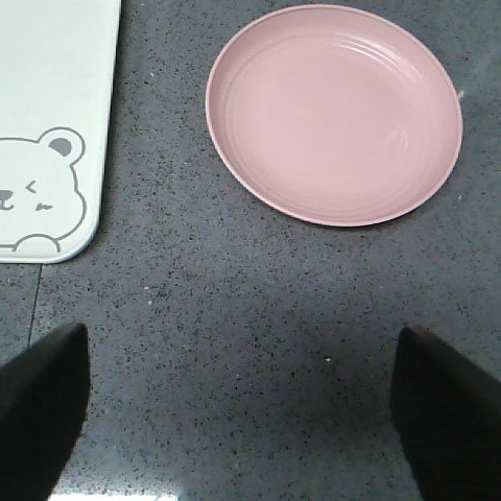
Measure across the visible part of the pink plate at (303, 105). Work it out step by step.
Real size: about 19.7 cm
Edges: (211, 75), (456, 156)
Size in the image = sqrt((456 - 211)^2 + (156 - 75)^2) = 258 px
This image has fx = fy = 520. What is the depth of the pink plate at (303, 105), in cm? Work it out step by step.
Depth = focal length * real size / size in the image = 520 * 19.7 / 258 = 39.7 cm
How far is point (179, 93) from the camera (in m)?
0.428
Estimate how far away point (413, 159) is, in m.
0.409
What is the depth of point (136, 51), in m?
0.440
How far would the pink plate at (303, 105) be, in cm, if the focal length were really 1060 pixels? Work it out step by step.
Depth = focal length * real size / size in the image = 1060 * 19.7 / 258 = 80.9 cm
